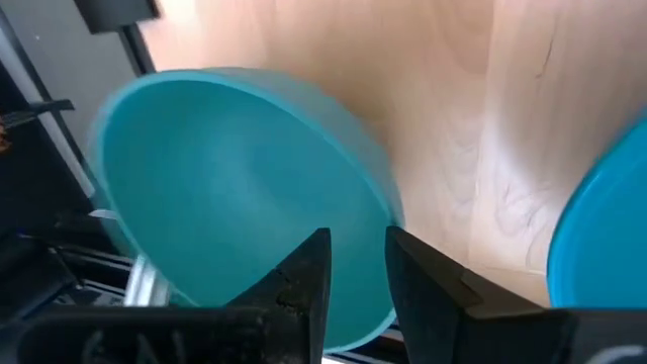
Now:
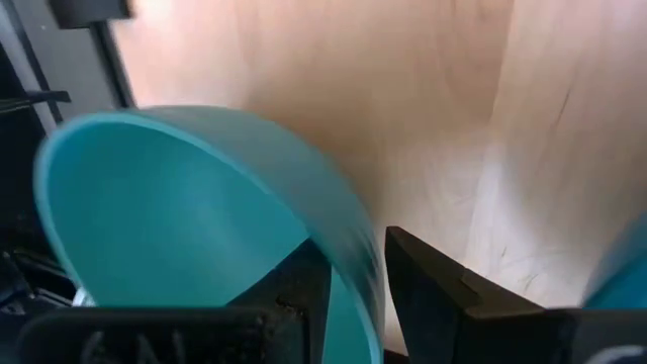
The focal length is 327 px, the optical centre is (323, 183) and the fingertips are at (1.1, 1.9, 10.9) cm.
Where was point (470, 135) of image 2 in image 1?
[470, 90]
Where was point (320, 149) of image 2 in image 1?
[344, 105]
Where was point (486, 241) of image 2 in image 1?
[491, 183]
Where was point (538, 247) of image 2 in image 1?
[536, 185]
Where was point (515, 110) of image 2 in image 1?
[507, 63]
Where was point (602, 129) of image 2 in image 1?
[583, 72]
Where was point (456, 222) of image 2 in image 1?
[463, 170]
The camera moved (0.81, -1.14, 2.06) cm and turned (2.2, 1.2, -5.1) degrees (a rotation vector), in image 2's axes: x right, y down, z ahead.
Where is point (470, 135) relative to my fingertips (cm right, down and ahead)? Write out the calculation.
In image 1: (470, 90)
Lens distortion: small
Corrected for the turn = (470, 90) rotated by (-2.2, -1.2, 5.1) degrees = (467, 117)
Disparity in y = 117 − 135 = -18 px
Pixels from centre = 117 − 183 = -66 px
Depth = (focal length × move down − pixels from centre × move ahead) ÷ disparity = (327 × (-1.14) − (-66) × 2.06) ÷ (-18) = (-372.78 − (-135.96)) ÷ (-18) = -236.82 ÷ (-18) = 13.2 cm
Right of the camera = (x − centre x) × depth ÷ focal length = (470 − 323) × 13.2 ÷ 327 = 5.9 cm
Down from the camera = (y − centre y) × depth ÷ focal length = (135 − 183) × 13.2 ÷ 327 = -1.9 cm
From the fingertips = (right, down, depth) − fingertips = (5.9, -1.9, 13.2) − (1.1, 1.9, 10.9) = (4.8, -3.8, 2.3) cm
Would the fingertips close on that exact spot? no
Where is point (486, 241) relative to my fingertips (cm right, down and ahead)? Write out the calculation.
In image 1: (491, 183)
Lens distortion: small
Corrected for the turn = (491, 183) rotated by (-2.2, -1.2, 5.1) degrees = (481, 210)
Disparity in y = 210 − 241 = -31 px
Pixels from centre = 210 − 183 = 27 px
Depth = (focal length × move down − pixels from centre × move ahead) ÷ disparity = (327 × (-1.14) − 27 × 2.06) ÷ (-31) = (-372.78 − 55.62) ÷ (-31) = -428.4 ÷ (-31) = 13.8 cm
Right of the camera = (x − centre x) × depth ÷ focal length = (486 − 323) × 13.8 ÷ 327 = 6.9 cm
Down from the camera = (y − centre y) × depth ÷ focal length = (241 − 183) × 13.8 ÷ 327 = 2.4 cm
From the fingertips = (right, down, depth) − fingertips = (6.9, 2.4, 13.8) − (1.1, 1.9, 10.9) = (5.8, 0.5, 2.9) cm
Would the fingertips close on that exact spot? no
